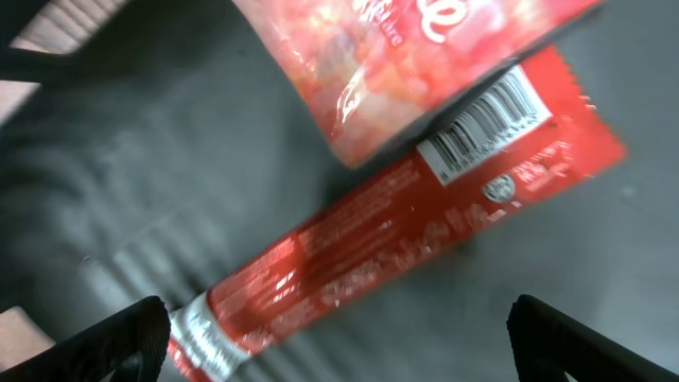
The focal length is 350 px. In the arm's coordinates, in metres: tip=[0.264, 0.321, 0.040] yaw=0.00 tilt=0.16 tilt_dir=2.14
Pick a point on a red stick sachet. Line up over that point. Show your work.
Red stick sachet: pixel (378, 237)
Where the gripper would land: (340, 286)
Offset right in the image ≈ 0.011 m
Offset up in the image ≈ 0.017 m
Image right, in the arm's axes = (cos(yaw), sin(yaw)) = (cos(0.00), sin(0.00)) = (1.000, 0.000)
Image up, in the arm's axes = (-sin(yaw), cos(yaw)) = (0.000, 1.000)
Move = offset right × image right + offset up × image up = 0.011 × (1.000, 0.000) + 0.017 × (0.000, 1.000) = (0.011, 0.017) m
Target = tip + move = (0.264, 0.321) + (0.011, 0.017) = (0.275, 0.338) m
Distance to move = √(0.011² + 0.017²) = 0.02025 m
Lined up before the move (within 0.02 m)? 0.02025 ≥ 0.02, so no
